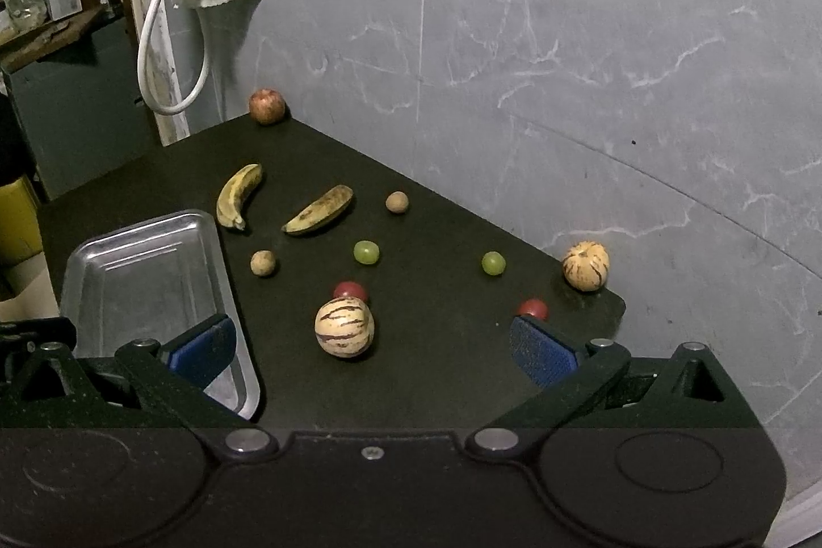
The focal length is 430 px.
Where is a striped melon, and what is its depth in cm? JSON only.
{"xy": [343, 325], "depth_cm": 34.1}
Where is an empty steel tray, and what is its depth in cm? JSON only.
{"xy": [101, 255], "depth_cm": 46.2}
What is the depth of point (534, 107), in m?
0.410
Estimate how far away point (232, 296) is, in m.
0.403
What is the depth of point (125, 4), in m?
0.787
